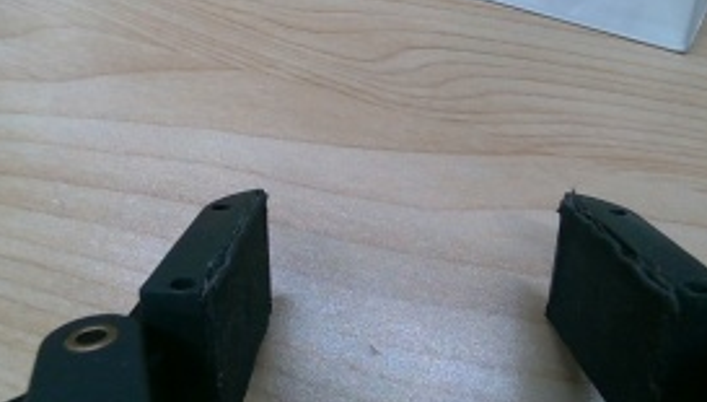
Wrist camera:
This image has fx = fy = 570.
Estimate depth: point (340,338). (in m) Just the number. 0.102
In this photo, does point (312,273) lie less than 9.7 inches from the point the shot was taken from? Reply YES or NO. YES
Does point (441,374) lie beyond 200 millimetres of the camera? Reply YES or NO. NO
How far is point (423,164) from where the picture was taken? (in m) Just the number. 0.128
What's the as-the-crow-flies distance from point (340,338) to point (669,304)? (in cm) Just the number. 5.6
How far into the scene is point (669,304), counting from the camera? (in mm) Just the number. 64
